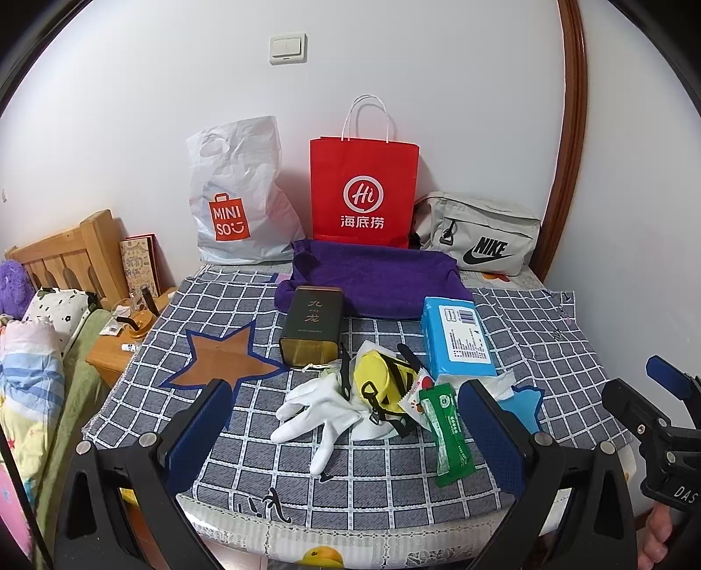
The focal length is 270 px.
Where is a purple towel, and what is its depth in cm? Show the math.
Position in the image: (383, 282)
Opposite edges: (292, 275), (464, 286)
Apparent span = √((464 − 292)² + (286 − 275)²) = 172 px
Real span ≈ 34.3 cm
Depth = focal length × real span / apparent span = 270 × 34.3 / 172 = 53.8 cm
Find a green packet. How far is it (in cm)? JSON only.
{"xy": [437, 400], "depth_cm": 30.2}
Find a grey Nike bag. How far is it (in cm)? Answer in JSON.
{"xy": [490, 236], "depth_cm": 56.9}
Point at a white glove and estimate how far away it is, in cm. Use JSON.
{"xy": [320, 394], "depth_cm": 28.9}
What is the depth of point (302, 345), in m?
0.352
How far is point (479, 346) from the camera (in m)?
0.347
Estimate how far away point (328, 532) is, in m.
0.202
